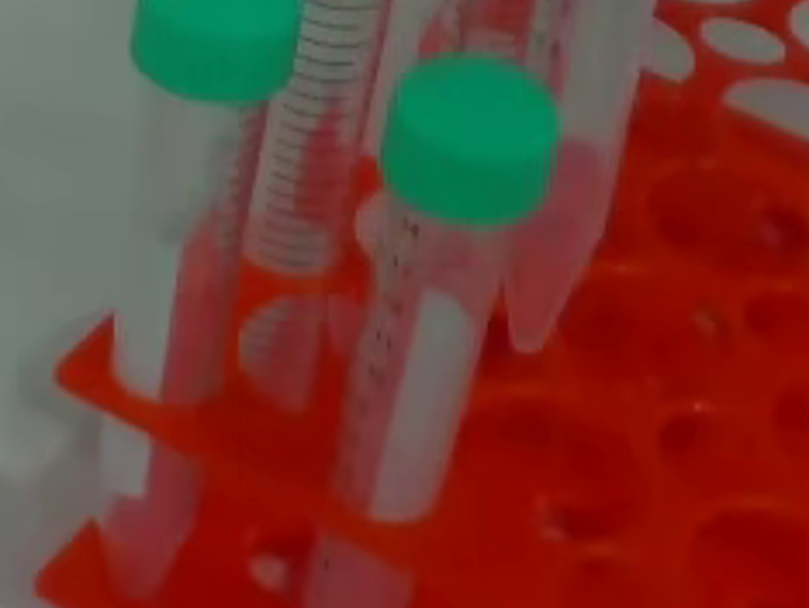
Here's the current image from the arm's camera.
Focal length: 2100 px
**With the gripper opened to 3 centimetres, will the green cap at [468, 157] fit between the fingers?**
yep

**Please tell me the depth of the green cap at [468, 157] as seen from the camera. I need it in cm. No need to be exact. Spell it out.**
twenty-four centimetres

